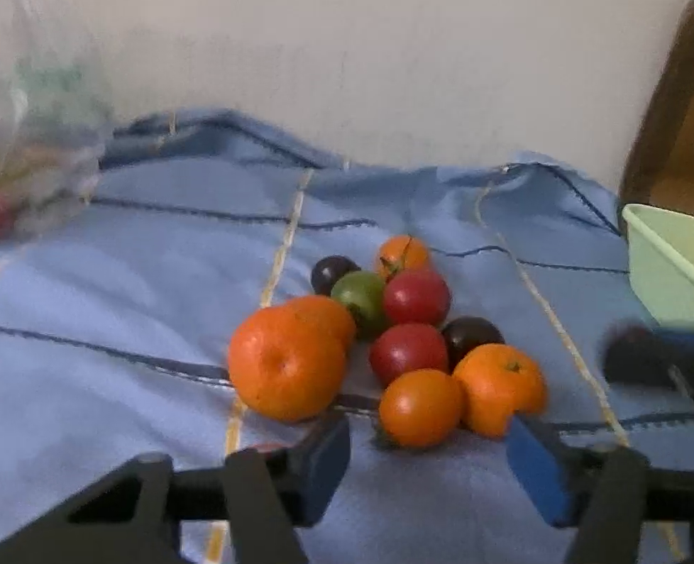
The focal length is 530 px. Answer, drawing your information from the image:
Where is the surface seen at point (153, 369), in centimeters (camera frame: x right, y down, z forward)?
(-7.7, 3.3, 19.7)

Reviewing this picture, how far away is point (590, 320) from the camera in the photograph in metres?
0.278

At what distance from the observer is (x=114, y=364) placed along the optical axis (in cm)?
19.5

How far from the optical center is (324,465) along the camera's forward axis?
11.0 centimetres

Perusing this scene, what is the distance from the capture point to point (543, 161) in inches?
16.68

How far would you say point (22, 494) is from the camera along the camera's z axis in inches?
5.38

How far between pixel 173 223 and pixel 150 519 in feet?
0.861

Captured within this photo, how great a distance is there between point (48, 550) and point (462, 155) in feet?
1.388

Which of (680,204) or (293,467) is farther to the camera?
(680,204)

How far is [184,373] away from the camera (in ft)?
0.650

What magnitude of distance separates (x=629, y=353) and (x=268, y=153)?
0.318 m

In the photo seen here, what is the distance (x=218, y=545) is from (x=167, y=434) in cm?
4.8

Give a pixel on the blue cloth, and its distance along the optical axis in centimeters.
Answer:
[69,352], 19.7 centimeters

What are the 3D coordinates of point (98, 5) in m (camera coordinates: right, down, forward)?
(-0.203, -0.213, 0.340)

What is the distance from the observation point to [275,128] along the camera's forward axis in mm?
406

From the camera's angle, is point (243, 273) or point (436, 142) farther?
point (436, 142)

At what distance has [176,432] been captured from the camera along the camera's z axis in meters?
0.172

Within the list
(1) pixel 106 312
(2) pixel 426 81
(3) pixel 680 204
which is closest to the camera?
(1) pixel 106 312
